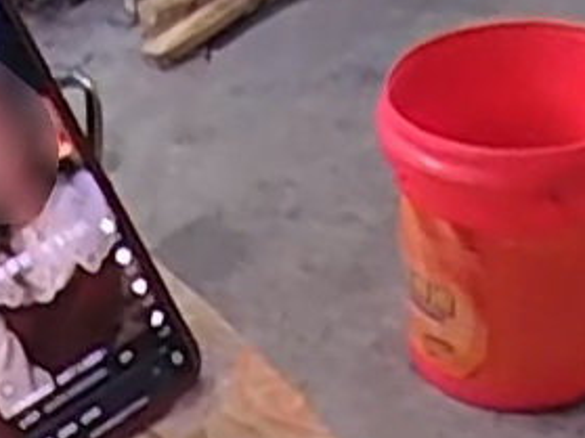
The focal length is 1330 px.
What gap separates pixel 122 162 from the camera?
1.413 metres

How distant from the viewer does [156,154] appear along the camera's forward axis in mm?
1432

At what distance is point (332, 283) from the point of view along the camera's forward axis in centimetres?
138.9

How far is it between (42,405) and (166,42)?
3.680 ft

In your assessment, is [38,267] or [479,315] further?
[479,315]

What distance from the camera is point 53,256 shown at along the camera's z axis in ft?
1.352

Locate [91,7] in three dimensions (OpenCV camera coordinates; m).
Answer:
(-0.227, -0.238, 1.511)

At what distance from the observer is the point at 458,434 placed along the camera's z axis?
1.322m

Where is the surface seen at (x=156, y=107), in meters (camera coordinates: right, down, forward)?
(-0.149, -0.121, 1.458)

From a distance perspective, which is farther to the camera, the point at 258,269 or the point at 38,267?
the point at 258,269

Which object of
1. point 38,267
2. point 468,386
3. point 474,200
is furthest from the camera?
point 468,386

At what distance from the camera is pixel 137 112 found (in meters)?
1.450

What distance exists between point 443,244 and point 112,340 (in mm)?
781

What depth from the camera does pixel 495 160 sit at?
1173 mm

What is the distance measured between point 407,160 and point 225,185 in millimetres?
366

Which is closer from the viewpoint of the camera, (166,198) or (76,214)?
(76,214)

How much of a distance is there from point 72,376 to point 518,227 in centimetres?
87.4

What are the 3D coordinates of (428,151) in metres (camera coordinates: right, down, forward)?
(0.112, -0.055, 1.107)

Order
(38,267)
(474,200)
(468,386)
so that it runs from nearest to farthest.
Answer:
(38,267) < (474,200) < (468,386)

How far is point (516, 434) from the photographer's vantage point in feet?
4.356

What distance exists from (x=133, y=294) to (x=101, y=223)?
25 mm

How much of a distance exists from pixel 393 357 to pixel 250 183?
0.837 feet

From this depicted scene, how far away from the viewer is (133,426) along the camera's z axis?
1.389 feet
